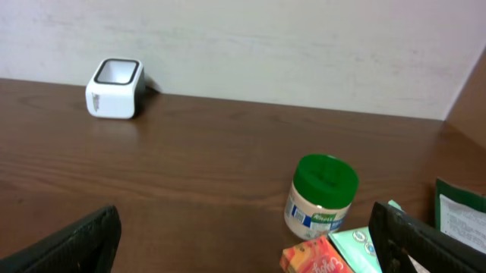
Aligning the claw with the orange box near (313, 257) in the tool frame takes 6.9 cm to the right and 13.3 cm down.
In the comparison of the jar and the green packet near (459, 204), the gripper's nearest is the jar.
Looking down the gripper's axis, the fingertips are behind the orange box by 9.4 cm.
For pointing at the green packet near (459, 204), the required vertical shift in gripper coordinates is down.
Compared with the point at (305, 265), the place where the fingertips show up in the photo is higher.
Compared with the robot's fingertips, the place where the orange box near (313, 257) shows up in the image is lower.
